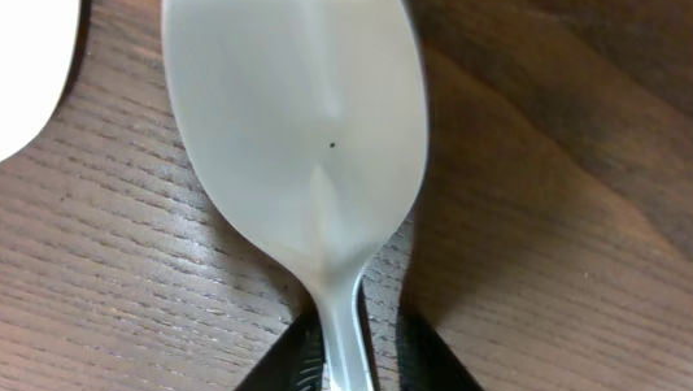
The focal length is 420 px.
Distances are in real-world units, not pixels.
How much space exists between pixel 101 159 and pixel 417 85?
6.1cm

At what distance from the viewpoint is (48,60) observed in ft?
0.236

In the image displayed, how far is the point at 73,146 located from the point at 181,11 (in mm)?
36

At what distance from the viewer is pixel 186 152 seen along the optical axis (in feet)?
0.262

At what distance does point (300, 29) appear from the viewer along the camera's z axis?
6.6 centimetres

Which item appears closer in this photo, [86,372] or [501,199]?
[501,199]

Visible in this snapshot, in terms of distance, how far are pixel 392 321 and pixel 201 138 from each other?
2.31 inches

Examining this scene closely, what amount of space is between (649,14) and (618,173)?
1.15 inches

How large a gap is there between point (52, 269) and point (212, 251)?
3.7 cm

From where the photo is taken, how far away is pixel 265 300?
96 mm

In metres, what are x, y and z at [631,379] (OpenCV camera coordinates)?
(0.074, 0.048, 0.107)

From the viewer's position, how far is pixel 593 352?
0.338 ft

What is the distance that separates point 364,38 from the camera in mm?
67

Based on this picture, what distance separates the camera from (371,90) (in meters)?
0.070

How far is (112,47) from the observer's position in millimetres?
72

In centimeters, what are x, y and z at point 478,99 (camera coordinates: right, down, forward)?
(2.4, -1.7, 7.6)

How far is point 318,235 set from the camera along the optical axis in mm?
80

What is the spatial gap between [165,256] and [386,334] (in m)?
0.053

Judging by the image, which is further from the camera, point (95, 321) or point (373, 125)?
point (95, 321)

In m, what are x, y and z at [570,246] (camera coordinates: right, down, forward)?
(0.048, 0.011, 0.089)

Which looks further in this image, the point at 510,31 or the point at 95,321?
the point at 95,321
